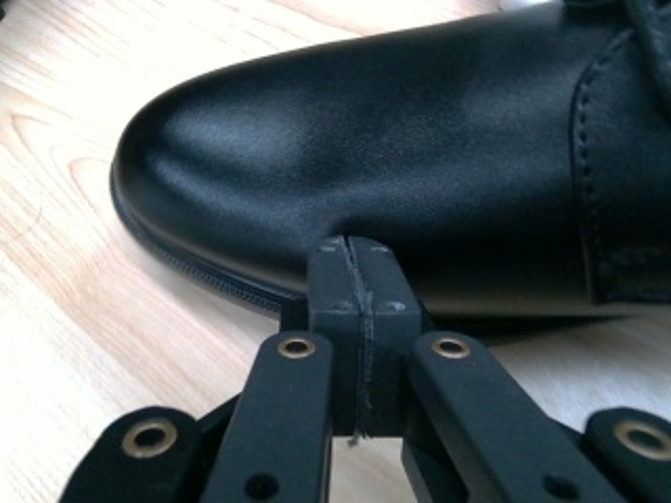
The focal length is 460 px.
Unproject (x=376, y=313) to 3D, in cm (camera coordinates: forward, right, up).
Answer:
(7.8, 0.7, -1.0)

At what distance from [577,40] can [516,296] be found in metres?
0.052

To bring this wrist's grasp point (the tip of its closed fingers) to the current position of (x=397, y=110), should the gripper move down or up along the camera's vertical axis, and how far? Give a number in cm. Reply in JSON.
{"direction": "up", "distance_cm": 3.7}

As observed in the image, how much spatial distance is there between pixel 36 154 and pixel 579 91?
0.673ft

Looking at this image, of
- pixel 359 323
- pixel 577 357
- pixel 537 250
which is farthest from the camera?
pixel 577 357

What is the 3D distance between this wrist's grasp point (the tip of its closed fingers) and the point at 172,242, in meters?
0.059

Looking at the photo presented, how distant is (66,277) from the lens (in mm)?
168

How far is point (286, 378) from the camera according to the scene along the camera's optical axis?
0.065 metres

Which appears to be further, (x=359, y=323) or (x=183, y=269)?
(x=183, y=269)

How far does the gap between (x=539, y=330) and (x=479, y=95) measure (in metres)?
0.073

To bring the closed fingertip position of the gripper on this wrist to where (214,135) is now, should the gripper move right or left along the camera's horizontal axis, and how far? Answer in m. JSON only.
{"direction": "left", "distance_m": 0.034}

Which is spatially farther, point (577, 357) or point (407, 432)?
point (577, 357)

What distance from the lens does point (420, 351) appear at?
0.073 m

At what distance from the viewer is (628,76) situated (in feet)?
0.277

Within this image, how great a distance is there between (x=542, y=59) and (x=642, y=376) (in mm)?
96

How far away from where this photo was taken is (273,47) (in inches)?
7.67

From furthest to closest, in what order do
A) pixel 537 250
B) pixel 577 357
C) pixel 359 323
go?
pixel 577 357 > pixel 537 250 > pixel 359 323

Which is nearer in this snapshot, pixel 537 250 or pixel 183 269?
pixel 537 250

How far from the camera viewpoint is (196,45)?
0.201m

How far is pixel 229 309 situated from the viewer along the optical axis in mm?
155

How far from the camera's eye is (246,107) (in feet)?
0.385

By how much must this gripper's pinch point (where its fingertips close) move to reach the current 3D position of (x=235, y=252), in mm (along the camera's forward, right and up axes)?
(6, -28, 6)

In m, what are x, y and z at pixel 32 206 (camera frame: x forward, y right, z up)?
(0.182, -0.126, 0.019)

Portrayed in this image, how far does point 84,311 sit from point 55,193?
2.20 inches

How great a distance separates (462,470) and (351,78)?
86 mm

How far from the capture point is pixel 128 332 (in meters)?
0.157

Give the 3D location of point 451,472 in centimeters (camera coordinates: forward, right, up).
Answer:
(6.7, 1.7, -3.2)
